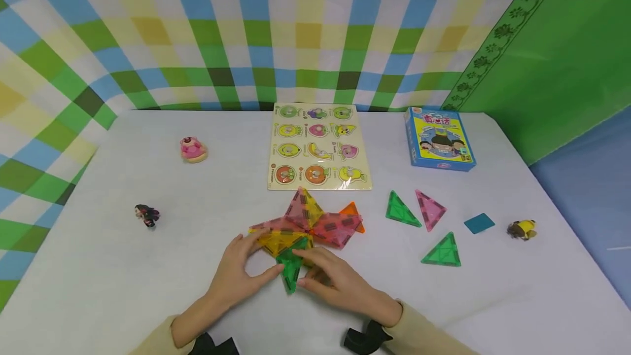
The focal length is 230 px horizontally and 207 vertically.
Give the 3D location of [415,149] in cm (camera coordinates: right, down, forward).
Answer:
(24.3, -7.5, 54.3)

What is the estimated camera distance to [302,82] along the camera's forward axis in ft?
1.898

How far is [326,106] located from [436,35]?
287mm

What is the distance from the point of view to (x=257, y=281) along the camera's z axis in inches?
13.51

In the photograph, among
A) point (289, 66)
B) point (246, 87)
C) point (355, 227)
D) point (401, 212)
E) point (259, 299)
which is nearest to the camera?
point (259, 299)

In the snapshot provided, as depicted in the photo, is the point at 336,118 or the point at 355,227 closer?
the point at 355,227

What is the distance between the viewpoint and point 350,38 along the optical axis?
0.479 metres

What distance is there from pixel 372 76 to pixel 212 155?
0.432 metres

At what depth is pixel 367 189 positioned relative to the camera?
0.498 meters

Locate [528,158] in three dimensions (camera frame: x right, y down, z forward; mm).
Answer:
(543, -55, 579)

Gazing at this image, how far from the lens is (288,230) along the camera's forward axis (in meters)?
0.396

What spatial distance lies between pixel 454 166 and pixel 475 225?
152mm

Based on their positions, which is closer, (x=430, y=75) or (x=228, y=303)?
(x=228, y=303)

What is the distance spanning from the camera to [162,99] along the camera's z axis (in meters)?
0.595

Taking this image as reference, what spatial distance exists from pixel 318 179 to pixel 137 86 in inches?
19.72

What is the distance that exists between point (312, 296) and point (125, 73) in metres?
0.655

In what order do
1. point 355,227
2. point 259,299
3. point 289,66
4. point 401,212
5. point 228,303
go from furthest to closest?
point 289,66
point 401,212
point 355,227
point 259,299
point 228,303

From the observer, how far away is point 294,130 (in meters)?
0.576

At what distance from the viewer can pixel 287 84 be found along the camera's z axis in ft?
1.914

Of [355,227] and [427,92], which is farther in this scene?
[427,92]

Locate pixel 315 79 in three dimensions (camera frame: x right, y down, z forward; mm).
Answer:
(10, -271, 570)

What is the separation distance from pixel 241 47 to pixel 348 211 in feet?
1.475

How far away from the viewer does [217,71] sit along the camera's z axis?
1.814 feet
